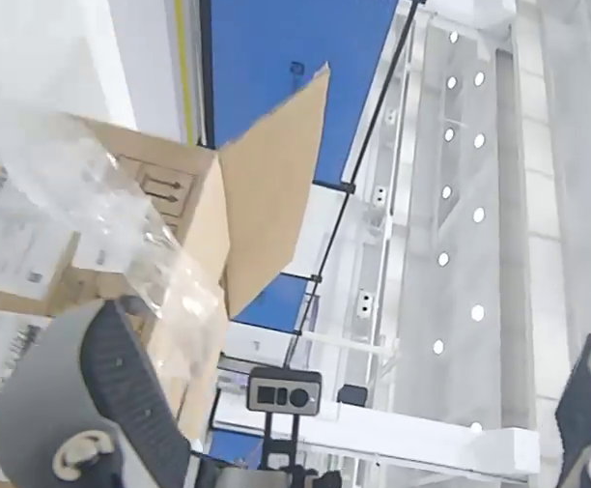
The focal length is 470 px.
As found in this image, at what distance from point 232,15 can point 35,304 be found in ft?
8.553

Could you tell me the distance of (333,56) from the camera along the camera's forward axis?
263.0 centimetres

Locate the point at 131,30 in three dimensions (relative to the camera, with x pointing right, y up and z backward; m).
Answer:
(-0.668, 0.871, -2.106)

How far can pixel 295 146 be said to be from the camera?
403mm

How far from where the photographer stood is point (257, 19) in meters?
2.565

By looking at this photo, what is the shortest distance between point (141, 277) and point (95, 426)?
18.9 cm

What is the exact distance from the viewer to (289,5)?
246.4 cm

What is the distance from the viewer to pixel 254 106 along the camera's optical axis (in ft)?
9.858

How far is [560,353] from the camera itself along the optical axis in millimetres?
4515

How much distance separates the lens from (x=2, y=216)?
0.277m

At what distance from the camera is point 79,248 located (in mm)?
273

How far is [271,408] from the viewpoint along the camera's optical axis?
0.398 metres

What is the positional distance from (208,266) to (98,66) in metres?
0.257

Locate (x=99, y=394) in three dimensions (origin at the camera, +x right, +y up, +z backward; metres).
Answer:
(-0.035, -0.027, -0.084)

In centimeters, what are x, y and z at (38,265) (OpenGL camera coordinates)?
(-13.9, -1.2, -26.5)

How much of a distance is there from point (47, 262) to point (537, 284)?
5.384 metres

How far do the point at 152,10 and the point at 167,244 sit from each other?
228.8 cm
